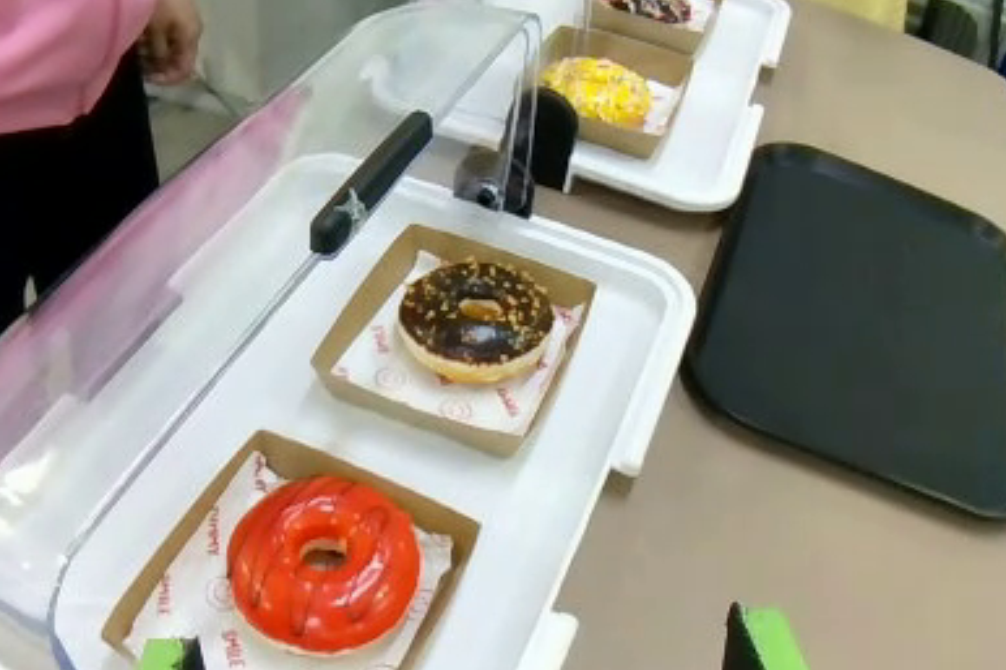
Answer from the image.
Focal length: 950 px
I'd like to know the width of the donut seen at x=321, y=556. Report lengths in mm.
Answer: 91 mm
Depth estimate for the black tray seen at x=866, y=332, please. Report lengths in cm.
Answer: 61.6 cm
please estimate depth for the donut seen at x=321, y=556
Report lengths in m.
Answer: 0.454 m
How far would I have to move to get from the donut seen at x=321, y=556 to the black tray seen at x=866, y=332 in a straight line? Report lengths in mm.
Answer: 422 mm
